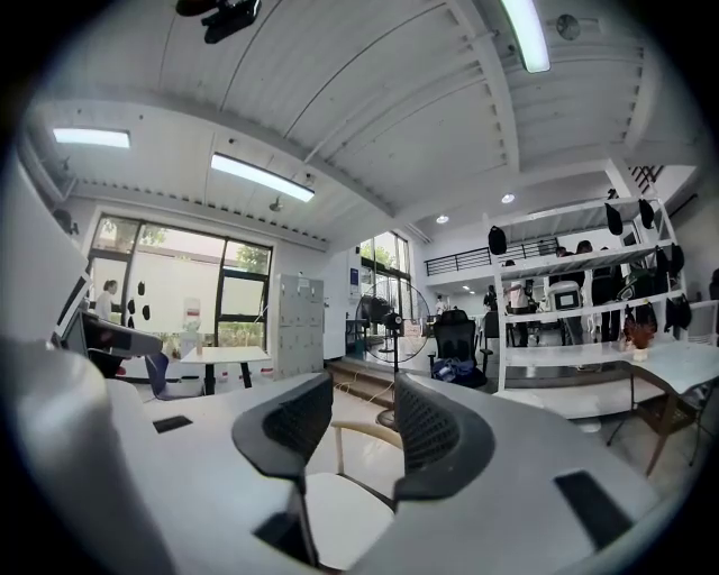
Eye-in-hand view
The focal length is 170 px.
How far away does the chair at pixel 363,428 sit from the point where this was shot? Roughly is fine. The range from the camera to the chair at pixel 363,428 is 0.5 metres.
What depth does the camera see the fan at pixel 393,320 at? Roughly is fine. In camera coordinates, the fan at pixel 393,320 has a depth of 1.6 metres.
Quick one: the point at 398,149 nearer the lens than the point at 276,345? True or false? True
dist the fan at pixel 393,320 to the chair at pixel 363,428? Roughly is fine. The distance separating the fan at pixel 393,320 and the chair at pixel 363,428 is roughly 1.2 metres.
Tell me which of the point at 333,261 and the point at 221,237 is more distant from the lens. Measured from the camera, the farther of the point at 333,261 and the point at 221,237 is the point at 333,261.
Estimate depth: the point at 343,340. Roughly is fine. Looking through the camera, the point at 343,340 is about 3.6 metres away.
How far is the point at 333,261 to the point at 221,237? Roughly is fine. Straight-line distance, the point at 333,261 to the point at 221,237: 2.6 metres.
